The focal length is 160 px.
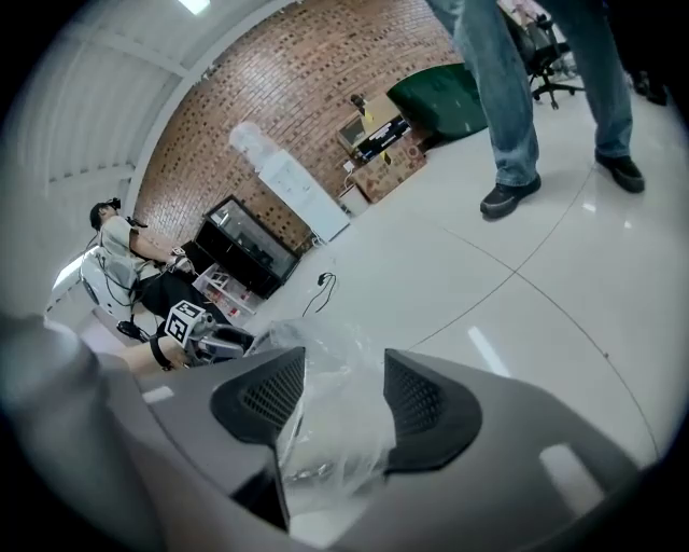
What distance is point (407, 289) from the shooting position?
51.5cm

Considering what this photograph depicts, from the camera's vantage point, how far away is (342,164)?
5.006 ft

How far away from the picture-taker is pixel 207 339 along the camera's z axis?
27.9 cm

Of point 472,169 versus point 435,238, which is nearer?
point 435,238

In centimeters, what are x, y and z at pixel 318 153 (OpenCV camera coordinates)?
(-27.2, -119.4, 144.6)

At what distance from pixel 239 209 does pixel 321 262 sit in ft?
3.661

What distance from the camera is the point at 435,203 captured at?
72.3 centimetres

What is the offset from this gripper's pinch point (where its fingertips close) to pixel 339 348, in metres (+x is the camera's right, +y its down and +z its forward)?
(-0.011, 0.221, 0.431)

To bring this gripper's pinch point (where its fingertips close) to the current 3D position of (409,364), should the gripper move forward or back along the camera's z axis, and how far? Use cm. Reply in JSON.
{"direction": "back", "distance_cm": 3.7}

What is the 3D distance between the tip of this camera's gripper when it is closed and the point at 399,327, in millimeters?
387

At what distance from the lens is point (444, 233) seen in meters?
0.556

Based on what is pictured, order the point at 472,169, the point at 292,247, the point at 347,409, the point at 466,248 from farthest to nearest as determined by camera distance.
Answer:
the point at 292,247 > the point at 472,169 > the point at 466,248 > the point at 347,409

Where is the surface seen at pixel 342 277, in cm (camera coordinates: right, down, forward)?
(-1.0, 3.9, 87.7)

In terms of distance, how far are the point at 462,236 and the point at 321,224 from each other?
115.3 cm

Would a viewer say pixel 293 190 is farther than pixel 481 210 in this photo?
Yes

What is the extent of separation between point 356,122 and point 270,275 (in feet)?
5.420

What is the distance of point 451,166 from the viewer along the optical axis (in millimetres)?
850

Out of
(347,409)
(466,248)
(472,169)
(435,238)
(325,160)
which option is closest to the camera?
(347,409)

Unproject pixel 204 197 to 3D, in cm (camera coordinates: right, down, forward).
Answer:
(-168.6, -87.0, 149.1)

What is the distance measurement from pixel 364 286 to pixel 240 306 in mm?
1732

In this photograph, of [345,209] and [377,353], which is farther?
[345,209]

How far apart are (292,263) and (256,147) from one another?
1.219 m

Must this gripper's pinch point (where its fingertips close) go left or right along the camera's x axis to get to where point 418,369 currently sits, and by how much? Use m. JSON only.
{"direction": "right", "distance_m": 0.040}

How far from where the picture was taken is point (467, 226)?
48.6cm

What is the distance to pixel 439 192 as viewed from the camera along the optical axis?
0.758 meters

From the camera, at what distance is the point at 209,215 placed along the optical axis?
1271mm

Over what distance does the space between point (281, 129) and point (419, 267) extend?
6.003 ft
